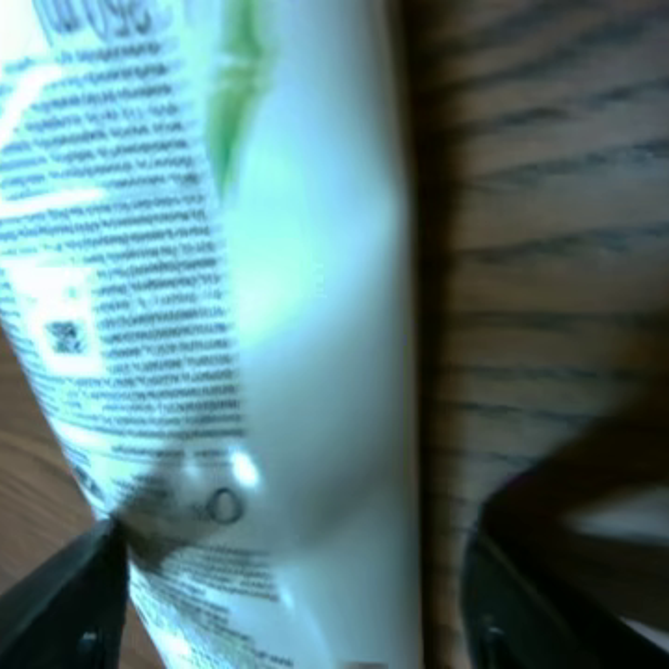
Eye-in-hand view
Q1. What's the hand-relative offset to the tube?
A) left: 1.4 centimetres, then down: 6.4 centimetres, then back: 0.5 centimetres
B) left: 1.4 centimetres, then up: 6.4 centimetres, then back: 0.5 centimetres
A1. B

